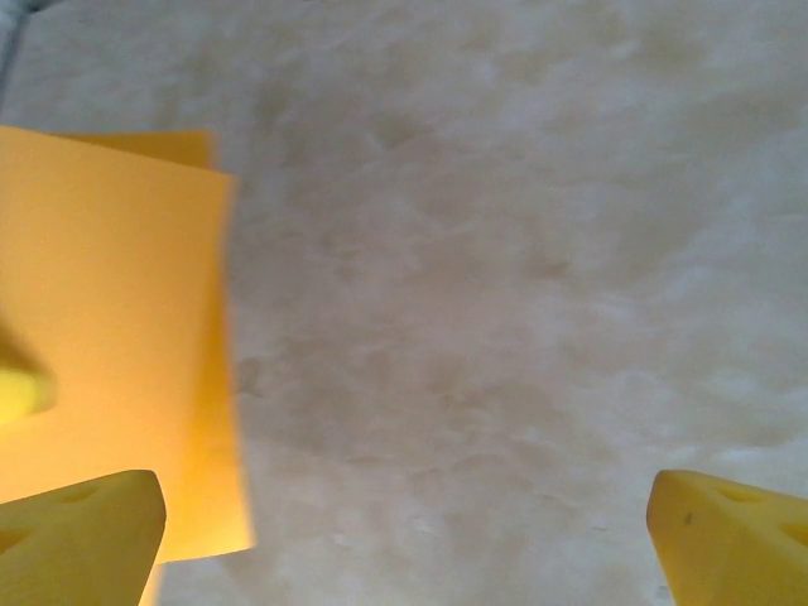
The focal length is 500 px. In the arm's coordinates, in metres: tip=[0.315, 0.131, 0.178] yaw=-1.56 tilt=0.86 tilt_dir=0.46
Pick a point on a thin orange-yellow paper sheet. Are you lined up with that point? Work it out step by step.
Thin orange-yellow paper sheet: pixel (110, 230)
Going straight down, the gripper lands at: (564, 474)
Error right in the picture ≈ -0.138 m
Error up in the picture ≈ 0.094 m
Picture right, in the arm's axes = (cos(yaw), sin(yaw)) = (cos(-1.56), sin(-1.56)) = (0.011, -1.000)
Picture up, in the arm's axes = (-sin(yaw), cos(yaw)) = (1.000, 0.011)
Move = error right × picture right + error up × picture up = -0.138 × (0.011, -1.000) + 0.094 × (1.000, 0.011) = (0.092, 0.139) m
Target = tip + move = (0.315, 0.131) + (0.092, 0.139) = (0.407, 0.270) m
Distance to move = √(0.092² + 0.139²) = 0.167 m
Lined up (within 0.02 m)? 0.167 ≥ 0.02, so no
